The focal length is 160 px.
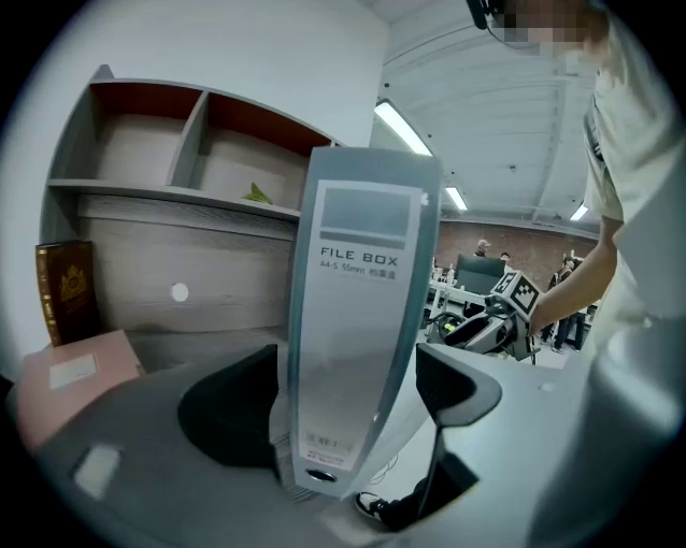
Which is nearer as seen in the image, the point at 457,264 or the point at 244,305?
the point at 244,305

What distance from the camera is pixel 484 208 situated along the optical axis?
10.758ft

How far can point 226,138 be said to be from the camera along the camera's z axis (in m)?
0.28

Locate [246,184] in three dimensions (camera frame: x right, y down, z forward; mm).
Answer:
(-252, -234, 355)

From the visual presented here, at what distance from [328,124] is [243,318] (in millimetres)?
700

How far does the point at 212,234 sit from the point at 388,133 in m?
2.79

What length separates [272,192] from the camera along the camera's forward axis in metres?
0.40

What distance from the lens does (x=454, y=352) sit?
3.30 inches

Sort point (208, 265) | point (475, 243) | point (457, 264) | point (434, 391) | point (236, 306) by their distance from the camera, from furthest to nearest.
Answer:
point (475, 243) → point (457, 264) → point (236, 306) → point (208, 265) → point (434, 391)

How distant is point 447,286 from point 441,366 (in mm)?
2258

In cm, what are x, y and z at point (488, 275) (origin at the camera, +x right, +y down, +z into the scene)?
(172.0, 2.9, 153.1)

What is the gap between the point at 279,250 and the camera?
1.484ft

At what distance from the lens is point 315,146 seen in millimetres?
368

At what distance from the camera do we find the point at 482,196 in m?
2.77

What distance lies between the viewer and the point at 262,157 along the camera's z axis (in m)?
0.36

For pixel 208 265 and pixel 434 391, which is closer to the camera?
pixel 434 391

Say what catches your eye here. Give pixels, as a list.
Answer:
- brown book [66,289]

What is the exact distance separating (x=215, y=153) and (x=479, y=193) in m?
4.42
